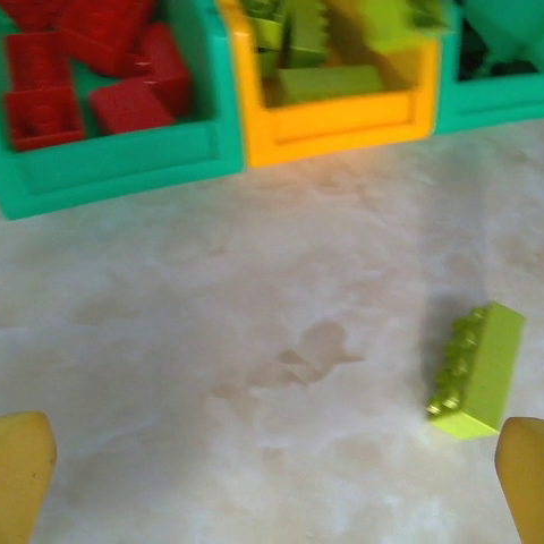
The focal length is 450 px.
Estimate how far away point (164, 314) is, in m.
0.227
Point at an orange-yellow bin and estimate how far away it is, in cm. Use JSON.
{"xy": [285, 133], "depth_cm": 23.9}
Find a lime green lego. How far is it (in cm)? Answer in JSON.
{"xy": [466, 407], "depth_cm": 20.0}
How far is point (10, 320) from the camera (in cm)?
21.3
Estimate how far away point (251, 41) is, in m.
0.212
